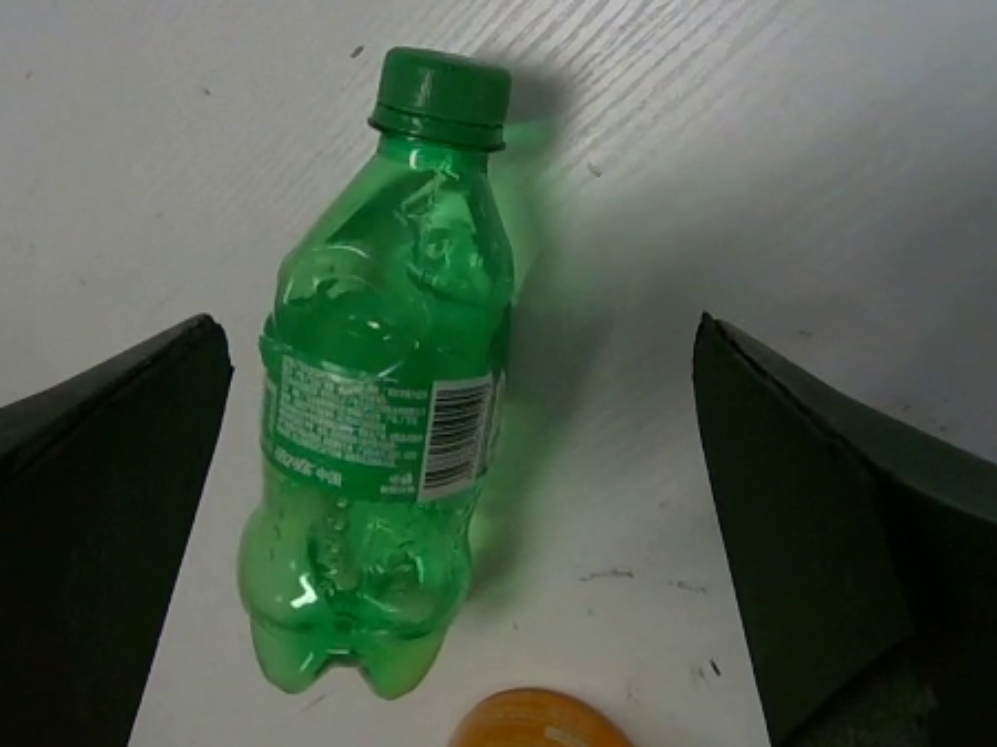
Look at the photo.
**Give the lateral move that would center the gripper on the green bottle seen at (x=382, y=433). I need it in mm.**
Left by 19 mm.

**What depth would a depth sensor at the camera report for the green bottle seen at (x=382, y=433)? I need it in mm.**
191 mm.

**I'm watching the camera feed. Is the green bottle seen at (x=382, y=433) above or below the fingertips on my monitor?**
Below.

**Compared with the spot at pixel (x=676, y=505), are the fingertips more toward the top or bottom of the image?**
Top.

